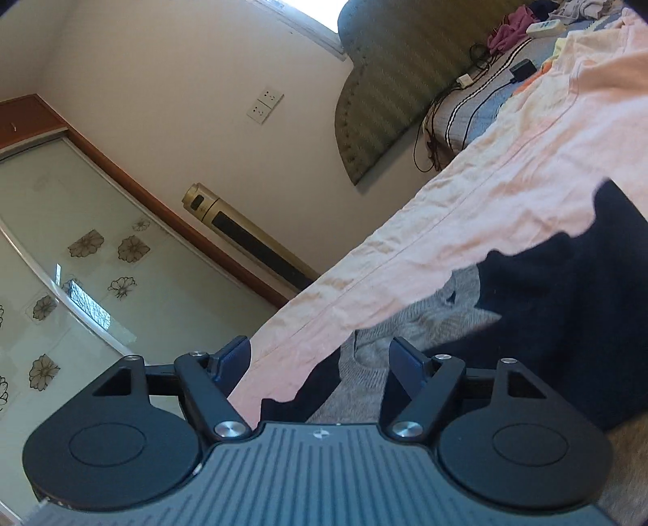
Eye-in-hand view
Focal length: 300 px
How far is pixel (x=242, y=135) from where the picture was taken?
48.6 inches
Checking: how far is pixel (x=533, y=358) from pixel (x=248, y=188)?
53.3 inches
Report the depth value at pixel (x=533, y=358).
5.8 inches
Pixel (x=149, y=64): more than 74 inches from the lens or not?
No
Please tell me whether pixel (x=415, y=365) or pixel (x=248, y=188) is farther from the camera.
Pixel (x=248, y=188)
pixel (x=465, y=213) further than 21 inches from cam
No
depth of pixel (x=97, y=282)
38.8 inches
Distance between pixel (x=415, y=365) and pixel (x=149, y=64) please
67.7 inches
